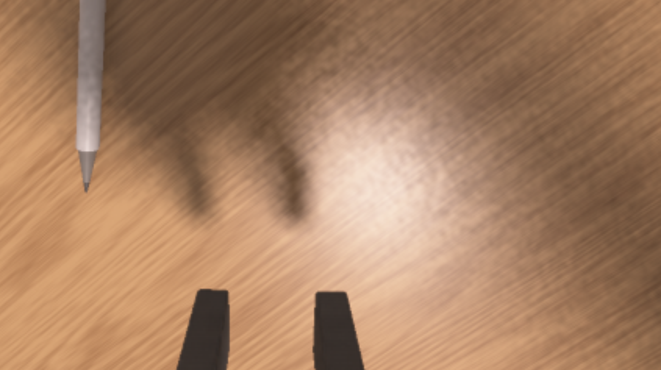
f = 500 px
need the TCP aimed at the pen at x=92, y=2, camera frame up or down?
up
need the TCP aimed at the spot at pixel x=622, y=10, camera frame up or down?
up
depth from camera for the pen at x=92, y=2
179 mm
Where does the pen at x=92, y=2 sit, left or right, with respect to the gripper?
left
